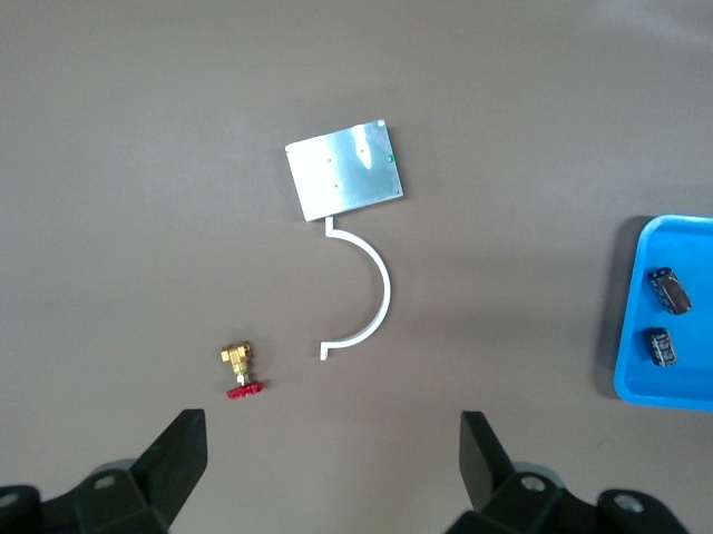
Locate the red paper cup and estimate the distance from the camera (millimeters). No red paper cup in view, so I can't say.
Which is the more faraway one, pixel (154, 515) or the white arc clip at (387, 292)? the white arc clip at (387, 292)
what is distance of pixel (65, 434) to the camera roughly 651 millimetres
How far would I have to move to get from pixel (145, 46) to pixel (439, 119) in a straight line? roughly 405 millimetres
